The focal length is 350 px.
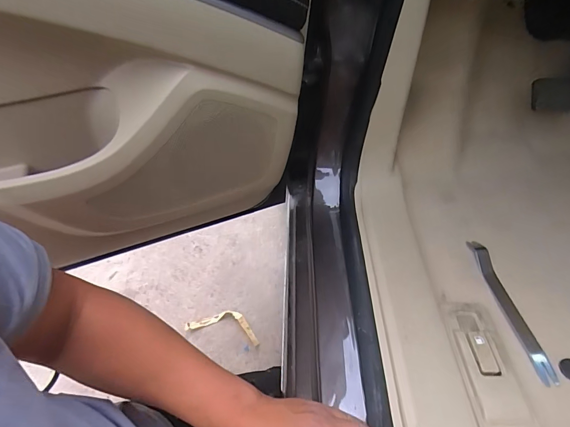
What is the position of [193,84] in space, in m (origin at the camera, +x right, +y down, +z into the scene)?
(-0.091, -0.128, 0.347)

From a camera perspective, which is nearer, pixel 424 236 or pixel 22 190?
pixel 22 190

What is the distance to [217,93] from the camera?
37.0 cm

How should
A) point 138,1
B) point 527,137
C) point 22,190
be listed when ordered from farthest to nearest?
point 527,137, point 22,190, point 138,1

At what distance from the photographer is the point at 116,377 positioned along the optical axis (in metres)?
0.367

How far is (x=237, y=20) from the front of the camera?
34.7 centimetres

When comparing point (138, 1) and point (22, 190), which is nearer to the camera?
point (138, 1)

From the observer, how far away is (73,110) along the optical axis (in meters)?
0.401

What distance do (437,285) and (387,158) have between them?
0.237m

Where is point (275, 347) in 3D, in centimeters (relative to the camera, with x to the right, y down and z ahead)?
(-2.4, 33.6, 88.1)

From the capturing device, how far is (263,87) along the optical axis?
0.405 meters

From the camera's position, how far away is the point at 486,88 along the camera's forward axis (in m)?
0.685

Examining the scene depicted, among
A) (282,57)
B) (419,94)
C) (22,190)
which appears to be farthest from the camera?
(419,94)

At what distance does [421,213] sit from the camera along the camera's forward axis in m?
0.638

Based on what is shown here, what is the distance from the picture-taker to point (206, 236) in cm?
109.1

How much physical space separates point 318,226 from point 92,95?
400 mm

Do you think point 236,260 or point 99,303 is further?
point 236,260

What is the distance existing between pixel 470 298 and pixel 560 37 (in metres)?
0.571

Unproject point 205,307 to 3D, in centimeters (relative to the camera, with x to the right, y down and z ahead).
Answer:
(-21.5, 25.3, 94.4)

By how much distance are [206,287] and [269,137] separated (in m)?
0.641

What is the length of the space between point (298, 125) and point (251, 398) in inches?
20.26

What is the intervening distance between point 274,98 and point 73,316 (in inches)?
12.76

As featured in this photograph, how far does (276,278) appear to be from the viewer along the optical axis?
999 millimetres
